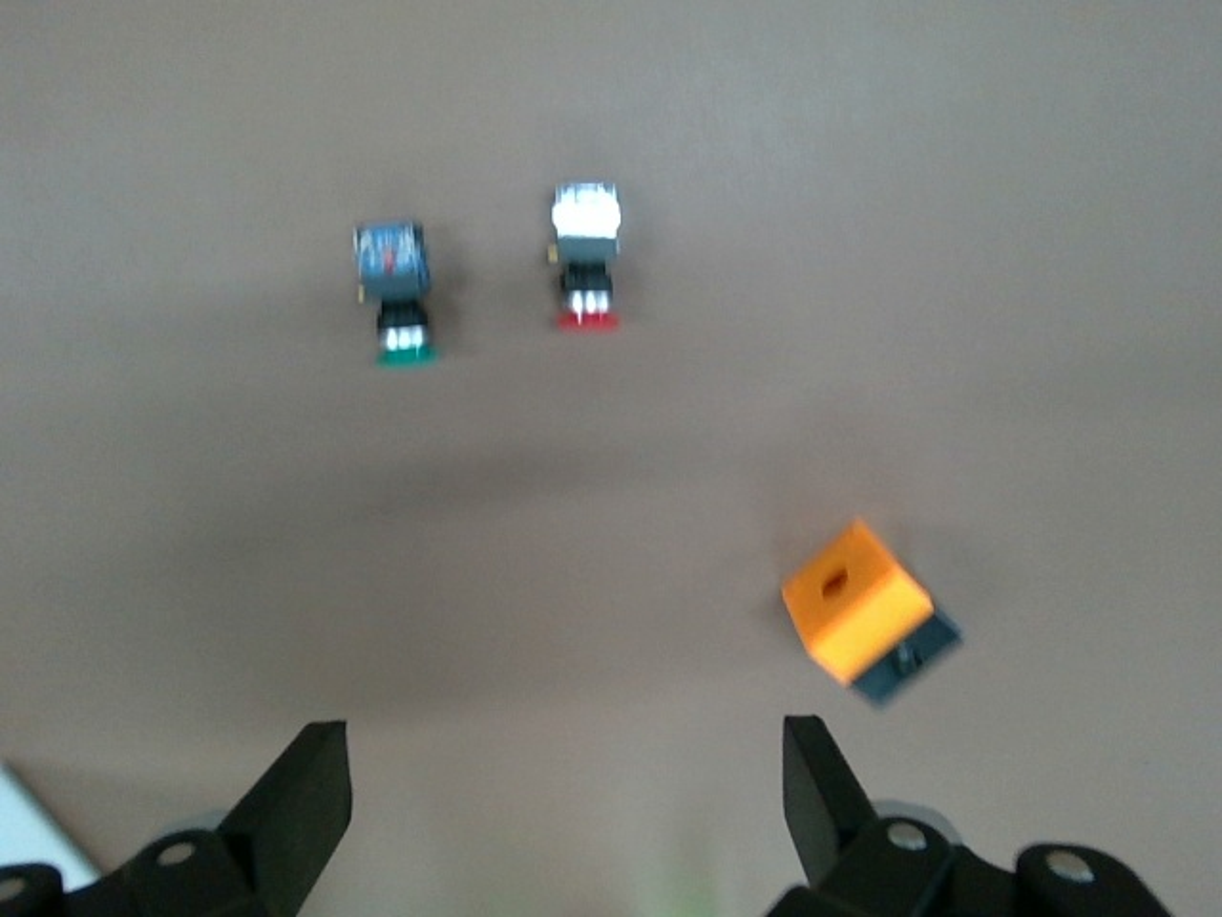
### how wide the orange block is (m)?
0.095 metres

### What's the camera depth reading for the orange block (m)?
0.431 metres

